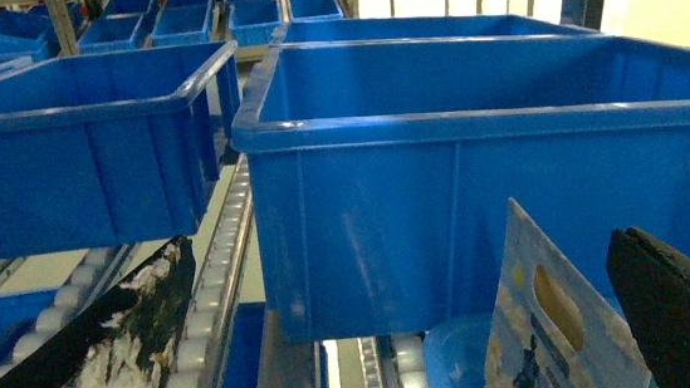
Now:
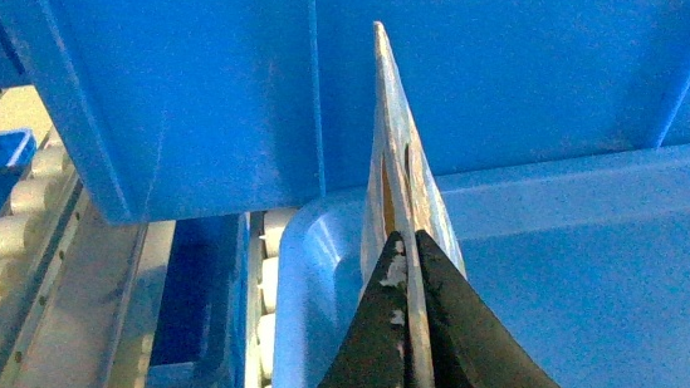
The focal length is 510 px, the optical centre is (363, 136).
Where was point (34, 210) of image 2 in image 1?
[206, 337]
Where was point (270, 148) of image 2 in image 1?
[415, 282]
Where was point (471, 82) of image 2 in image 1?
[554, 235]
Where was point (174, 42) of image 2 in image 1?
[367, 209]
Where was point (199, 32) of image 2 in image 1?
[384, 203]
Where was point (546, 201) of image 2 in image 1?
hidden
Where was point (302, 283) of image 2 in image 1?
[445, 382]
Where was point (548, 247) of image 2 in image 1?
hidden
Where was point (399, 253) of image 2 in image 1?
on the gripper
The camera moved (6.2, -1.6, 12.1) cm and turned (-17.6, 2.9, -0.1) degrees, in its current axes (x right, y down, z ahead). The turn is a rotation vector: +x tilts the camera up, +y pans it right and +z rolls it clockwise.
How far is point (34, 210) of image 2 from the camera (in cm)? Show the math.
Same point in image 1: (206, 337)
Lens distortion: small
Corrected for the turn = (206, 337) rotated by (17.6, -2.9, 0.1) degrees = (189, 172)
Parallax in x = 189 - 34 = 155 px
Pixels from centre = 189 - 363 = -174 px
Depth = (focal length · move right - pixels from centre · move ahead) / parallax = (510 · 6.2 - (-174) · 12.1) / 155 = (3162 - (-2105.4)) / 155 = 5267.4 / 155 = 34.0 cm
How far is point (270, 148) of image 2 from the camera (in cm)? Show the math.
Same point in image 1: (415, 282)
Lens distortion: small
Corrected for the turn = (415, 282) rotated by (17.6, -2.9, 0.1) degrees = (387, 121)
Parallax in x = 387 - 270 = 117 px
Pixels from centre = 387 - 363 = 24 px
Depth = (focal length · move right - pixels from centre · move ahead) / parallax = (510 · 6.2 - 24 · 12.1) / 117 = (3162 - 290.4) / 117 = 2871.6 / 117 = 24.5 cm
